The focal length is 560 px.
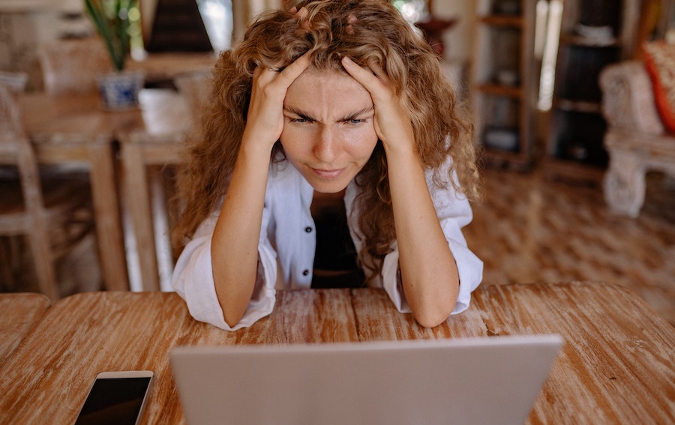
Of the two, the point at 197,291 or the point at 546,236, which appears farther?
the point at 546,236

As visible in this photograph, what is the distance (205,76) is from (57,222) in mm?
851

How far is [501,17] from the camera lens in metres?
3.87

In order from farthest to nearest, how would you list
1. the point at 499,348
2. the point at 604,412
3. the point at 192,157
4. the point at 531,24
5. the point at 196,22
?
1. the point at 196,22
2. the point at 531,24
3. the point at 192,157
4. the point at 604,412
5. the point at 499,348

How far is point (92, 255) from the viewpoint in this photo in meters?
2.77

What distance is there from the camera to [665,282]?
2.37 m

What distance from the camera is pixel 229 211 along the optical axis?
3.04ft

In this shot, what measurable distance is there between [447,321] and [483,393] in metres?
0.33

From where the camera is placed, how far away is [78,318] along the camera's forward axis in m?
0.87

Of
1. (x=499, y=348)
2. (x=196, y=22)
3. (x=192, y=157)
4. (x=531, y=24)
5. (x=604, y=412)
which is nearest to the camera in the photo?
(x=499, y=348)

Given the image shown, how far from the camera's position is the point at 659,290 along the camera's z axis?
230cm

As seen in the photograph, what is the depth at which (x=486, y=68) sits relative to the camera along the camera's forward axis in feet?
13.9

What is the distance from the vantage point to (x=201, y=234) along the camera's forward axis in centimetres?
101

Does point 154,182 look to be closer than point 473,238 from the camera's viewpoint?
No

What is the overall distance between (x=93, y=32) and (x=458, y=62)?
3.47m

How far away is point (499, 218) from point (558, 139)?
3.53 ft

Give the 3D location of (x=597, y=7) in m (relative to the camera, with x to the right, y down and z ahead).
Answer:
(1.64, -1.30, 3.53)

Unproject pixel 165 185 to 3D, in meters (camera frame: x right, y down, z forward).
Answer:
(-0.82, -0.13, 2.64)

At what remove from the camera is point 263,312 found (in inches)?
35.0

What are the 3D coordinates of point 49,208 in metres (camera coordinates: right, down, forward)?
(-1.07, -0.01, 2.07)

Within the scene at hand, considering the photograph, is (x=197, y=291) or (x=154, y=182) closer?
(x=197, y=291)

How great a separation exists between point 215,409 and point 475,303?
52cm

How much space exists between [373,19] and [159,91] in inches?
94.7
